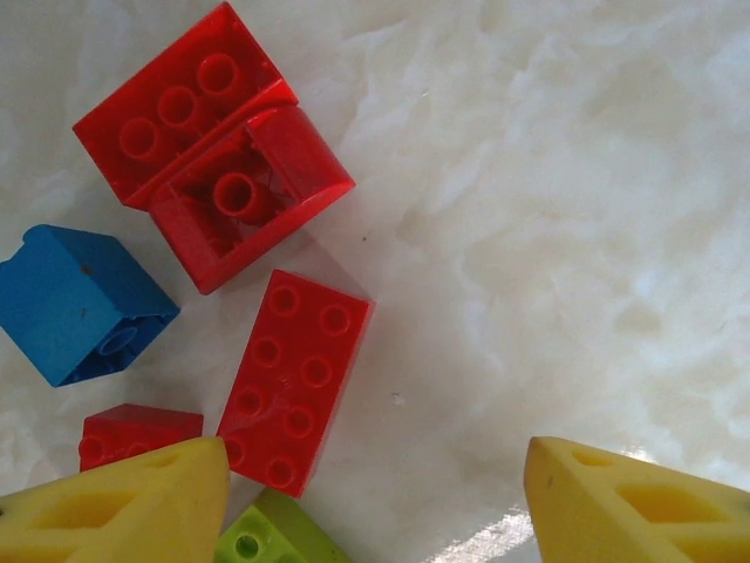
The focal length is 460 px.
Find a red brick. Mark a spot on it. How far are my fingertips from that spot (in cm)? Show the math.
Where the fingertips would meet: pixel (378, 460), depth ≈ 9.3 cm
Red brick: pixel (295, 378), depth ≈ 13.8 cm
Ahead = object depth - fingertip depth = 13.8 - 9.3 = 4.5 cm
Right of the fingertips ≈ -2.4 cm
Down from the fingertips ≈ -0.8 cm
Straight-line distance = √(ahead² + right² + down²) = √(4.5² + (-2.4)² + (-0.8)²) = 5.2 cm
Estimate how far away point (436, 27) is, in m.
0.155
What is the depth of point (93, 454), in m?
0.144
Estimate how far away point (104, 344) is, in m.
0.147
